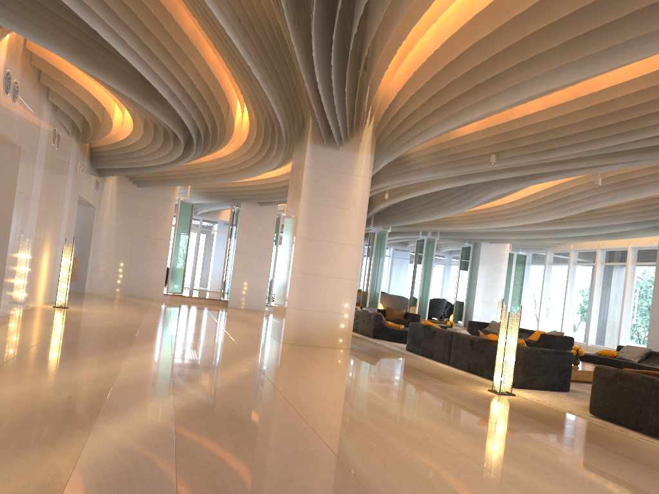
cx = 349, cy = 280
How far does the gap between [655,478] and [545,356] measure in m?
3.84

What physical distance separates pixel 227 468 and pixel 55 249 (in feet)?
35.1

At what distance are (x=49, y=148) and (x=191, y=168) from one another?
5.60m

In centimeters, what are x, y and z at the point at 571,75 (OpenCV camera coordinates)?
(231, -212, 592)

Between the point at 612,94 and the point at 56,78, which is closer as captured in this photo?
the point at 612,94

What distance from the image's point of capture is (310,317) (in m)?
10.1

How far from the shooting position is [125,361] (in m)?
6.17

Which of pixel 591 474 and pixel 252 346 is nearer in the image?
pixel 591 474

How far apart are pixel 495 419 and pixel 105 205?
16.0 m

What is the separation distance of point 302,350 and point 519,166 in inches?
201

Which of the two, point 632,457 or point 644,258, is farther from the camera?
point 644,258

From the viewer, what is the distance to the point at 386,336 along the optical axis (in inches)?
511

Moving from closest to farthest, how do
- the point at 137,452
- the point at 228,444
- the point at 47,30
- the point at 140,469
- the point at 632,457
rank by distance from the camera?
1. the point at 140,469
2. the point at 137,452
3. the point at 228,444
4. the point at 632,457
5. the point at 47,30

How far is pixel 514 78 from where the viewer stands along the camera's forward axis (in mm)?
6402

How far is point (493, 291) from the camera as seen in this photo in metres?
22.1

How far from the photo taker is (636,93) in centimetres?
700

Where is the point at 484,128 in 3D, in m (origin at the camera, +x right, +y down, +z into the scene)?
(2.18, -2.44, 9.21)

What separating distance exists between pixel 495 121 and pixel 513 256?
14.6 meters

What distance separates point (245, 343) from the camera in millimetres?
9300

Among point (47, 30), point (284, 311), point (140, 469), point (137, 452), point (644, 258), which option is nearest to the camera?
point (140, 469)

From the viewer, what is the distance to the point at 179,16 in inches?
263

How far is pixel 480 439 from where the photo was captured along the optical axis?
4.64 m

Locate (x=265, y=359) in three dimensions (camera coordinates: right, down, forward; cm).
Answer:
(-113, 107, 771)
